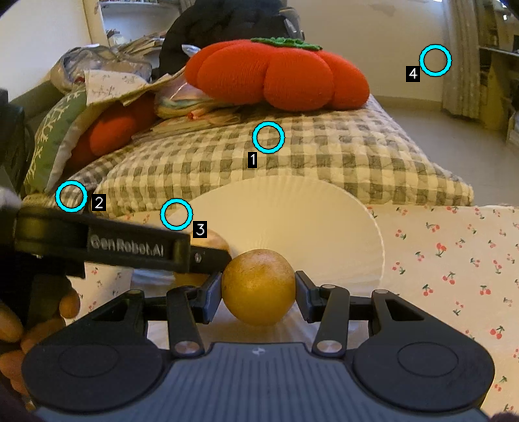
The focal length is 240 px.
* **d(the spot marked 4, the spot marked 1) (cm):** 217.8
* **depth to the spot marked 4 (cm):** 127.7
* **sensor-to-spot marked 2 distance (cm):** 34.3
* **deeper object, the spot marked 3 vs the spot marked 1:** spot marked 1
